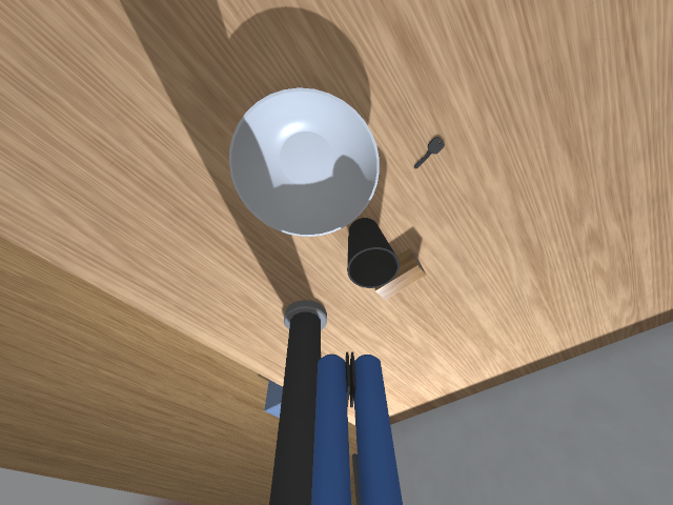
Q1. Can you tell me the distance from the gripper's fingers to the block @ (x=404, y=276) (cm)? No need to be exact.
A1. That's about 36 centimetres.

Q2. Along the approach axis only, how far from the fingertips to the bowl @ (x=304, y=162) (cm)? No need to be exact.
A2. About 32 centimetres, forward only.

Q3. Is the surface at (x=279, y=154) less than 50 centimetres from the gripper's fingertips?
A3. Yes

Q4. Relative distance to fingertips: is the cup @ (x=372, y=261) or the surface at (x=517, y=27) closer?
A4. The cup @ (x=372, y=261) is the closer one.

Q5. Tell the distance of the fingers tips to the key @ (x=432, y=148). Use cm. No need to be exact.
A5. Approximately 35 centimetres.

